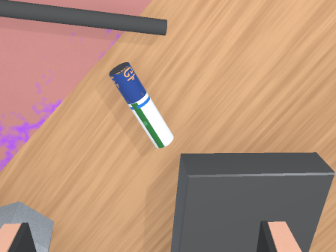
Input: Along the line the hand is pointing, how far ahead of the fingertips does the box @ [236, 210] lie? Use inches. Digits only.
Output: 2.3
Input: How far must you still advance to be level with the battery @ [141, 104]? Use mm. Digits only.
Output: 65
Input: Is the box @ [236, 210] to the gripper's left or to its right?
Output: right
